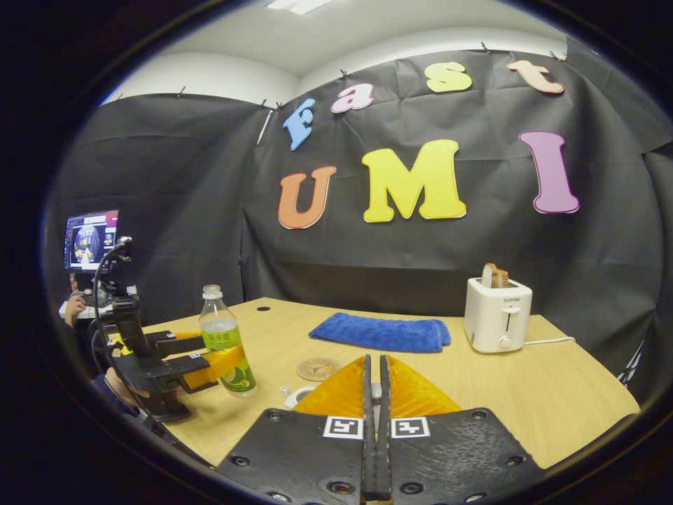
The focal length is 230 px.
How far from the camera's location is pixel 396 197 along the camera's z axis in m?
0.779

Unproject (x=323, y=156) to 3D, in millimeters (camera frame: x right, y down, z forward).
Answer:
(-75, -515, 1016)

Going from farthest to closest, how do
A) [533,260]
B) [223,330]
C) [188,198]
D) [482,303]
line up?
[188,198] → [533,260] → [482,303] → [223,330]

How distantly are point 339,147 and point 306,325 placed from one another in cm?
85.0

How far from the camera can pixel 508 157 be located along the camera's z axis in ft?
1.702

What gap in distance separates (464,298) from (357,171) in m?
0.679

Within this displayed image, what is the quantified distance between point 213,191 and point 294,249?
0.648m

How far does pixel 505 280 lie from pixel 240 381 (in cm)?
59.4

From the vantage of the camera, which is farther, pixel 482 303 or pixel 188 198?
pixel 188 198

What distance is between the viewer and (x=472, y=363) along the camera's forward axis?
0.367m

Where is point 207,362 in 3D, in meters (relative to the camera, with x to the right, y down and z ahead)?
(-0.166, 0.144, 0.218)

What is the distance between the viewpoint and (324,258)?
96.6 centimetres

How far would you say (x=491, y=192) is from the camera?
568 millimetres

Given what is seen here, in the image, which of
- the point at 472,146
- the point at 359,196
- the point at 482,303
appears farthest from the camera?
the point at 359,196

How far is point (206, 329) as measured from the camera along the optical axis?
0.925 ft

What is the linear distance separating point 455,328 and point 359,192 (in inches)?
25.72

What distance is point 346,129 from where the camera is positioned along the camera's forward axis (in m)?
0.945

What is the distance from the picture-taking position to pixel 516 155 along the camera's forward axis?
0.500 meters

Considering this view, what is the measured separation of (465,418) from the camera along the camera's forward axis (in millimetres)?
54

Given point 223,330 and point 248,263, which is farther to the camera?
point 248,263

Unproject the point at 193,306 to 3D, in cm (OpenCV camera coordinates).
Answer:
(-78.5, 29.5, 103.5)

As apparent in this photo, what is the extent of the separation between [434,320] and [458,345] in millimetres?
151

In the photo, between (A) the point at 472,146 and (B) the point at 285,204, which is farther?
(B) the point at 285,204
